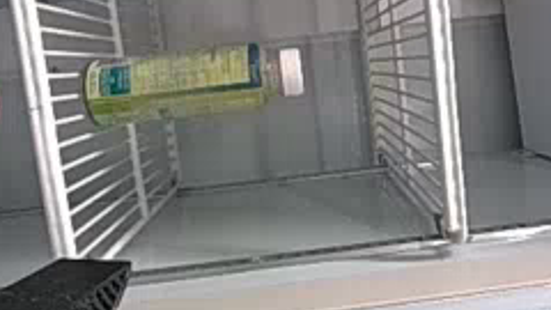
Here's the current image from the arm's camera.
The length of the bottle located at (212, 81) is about 173 mm.
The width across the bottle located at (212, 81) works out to 55 mm.
